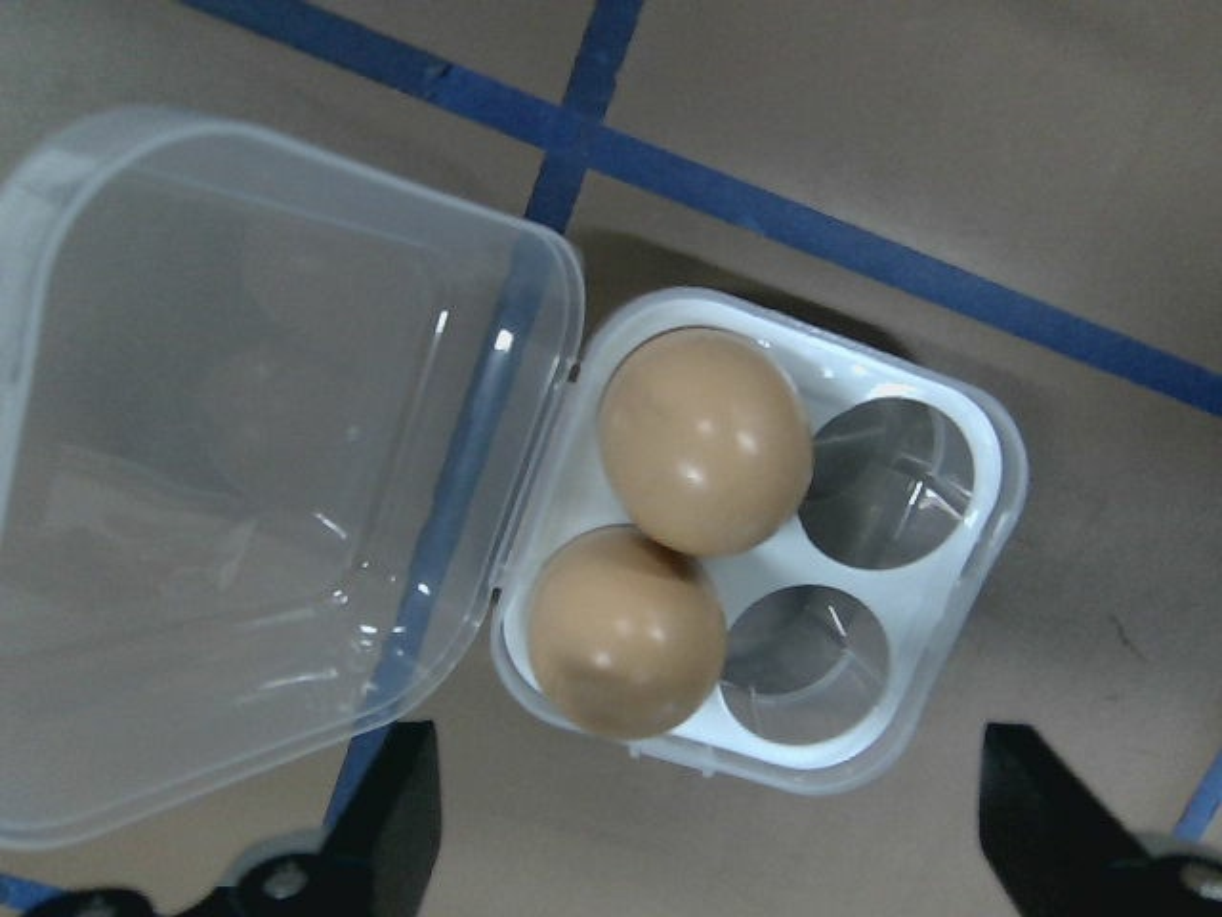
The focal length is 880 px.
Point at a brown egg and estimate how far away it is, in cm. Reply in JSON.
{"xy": [625, 639], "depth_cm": 16.8}
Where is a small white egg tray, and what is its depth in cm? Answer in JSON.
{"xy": [919, 600], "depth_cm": 20.1}
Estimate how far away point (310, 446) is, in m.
0.211
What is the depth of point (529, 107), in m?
0.198
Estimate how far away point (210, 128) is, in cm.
19.3
